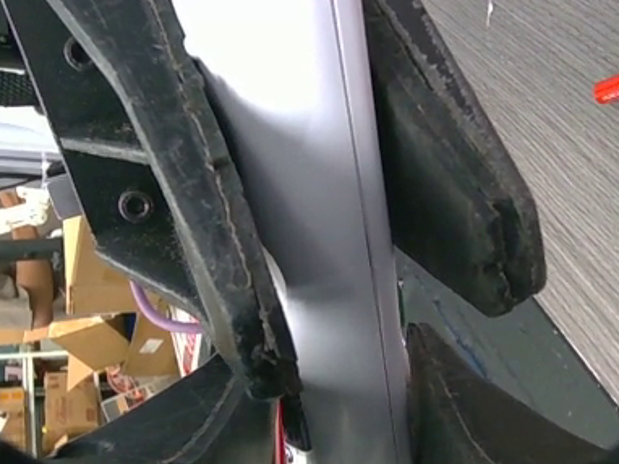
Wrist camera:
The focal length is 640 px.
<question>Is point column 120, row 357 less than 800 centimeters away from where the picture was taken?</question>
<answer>yes</answer>
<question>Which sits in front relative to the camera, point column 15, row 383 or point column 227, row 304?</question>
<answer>point column 227, row 304</answer>
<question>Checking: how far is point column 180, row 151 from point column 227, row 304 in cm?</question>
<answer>1.9</answer>
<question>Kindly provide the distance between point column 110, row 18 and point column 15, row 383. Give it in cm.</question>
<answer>436.0</answer>
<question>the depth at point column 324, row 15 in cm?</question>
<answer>7.0</answer>
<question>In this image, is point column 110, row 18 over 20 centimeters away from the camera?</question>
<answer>no</answer>
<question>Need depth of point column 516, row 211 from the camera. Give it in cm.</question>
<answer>6.7</answer>
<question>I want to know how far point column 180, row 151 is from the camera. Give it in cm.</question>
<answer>7.3</answer>
